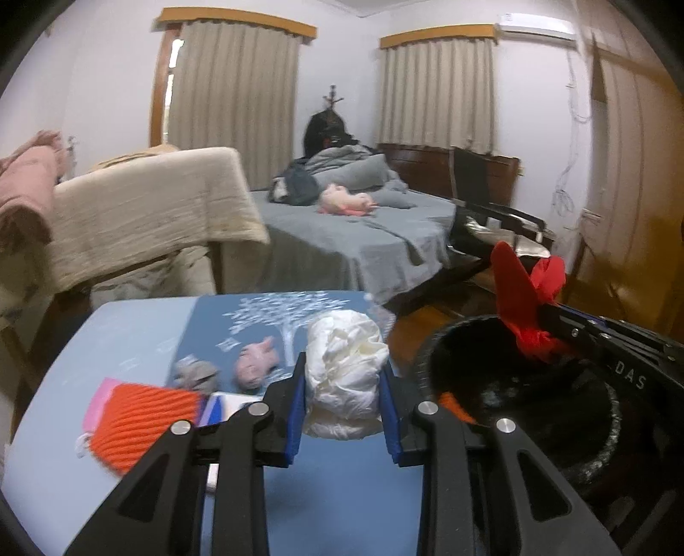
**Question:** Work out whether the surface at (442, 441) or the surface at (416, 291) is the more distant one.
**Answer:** the surface at (416, 291)

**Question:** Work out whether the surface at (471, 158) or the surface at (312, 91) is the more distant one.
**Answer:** the surface at (312, 91)

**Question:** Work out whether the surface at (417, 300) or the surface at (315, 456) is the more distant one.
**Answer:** the surface at (417, 300)

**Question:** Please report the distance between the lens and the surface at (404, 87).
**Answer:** 2.33 metres

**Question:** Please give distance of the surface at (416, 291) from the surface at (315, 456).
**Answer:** 1.20 metres

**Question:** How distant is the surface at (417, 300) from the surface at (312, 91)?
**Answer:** 2.80 metres

